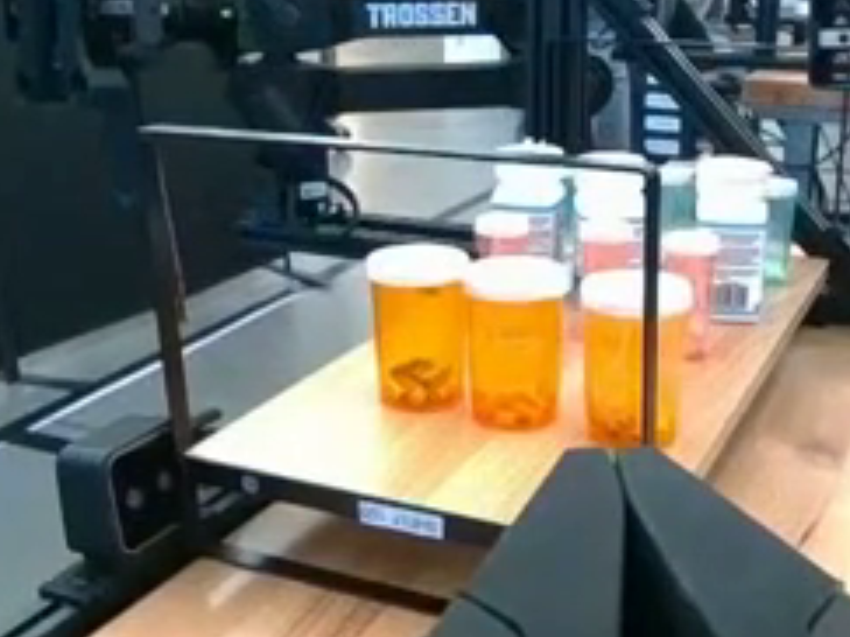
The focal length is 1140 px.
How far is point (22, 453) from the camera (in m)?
2.672
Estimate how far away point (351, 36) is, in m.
0.990
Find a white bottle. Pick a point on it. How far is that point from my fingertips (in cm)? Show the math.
Where the fingertips would meet: at (638, 500), depth ≈ 10.9 cm
White bottle: at (732, 208), depth ≈ 61.1 cm
Ahead = object depth - fingertip depth = 61.1 - 10.9 = 50.2 cm
Right of the fingertips ≈ 9.9 cm
Down from the fingertips ≈ -7.2 cm
Straight-line distance = √(ahead² + right² + down²) = √(50.2² + 9.9² + (-7.2)²) = 51.7 cm
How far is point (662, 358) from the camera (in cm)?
47.7
